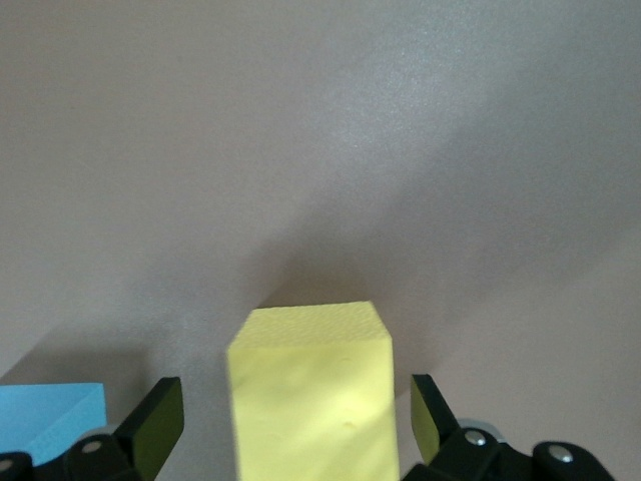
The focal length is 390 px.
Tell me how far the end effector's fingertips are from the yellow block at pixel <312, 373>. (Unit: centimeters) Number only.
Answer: 2.5
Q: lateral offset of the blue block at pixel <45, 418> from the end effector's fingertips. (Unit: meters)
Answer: left by 0.113
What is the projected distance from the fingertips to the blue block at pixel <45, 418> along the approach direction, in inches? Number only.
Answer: 0.3
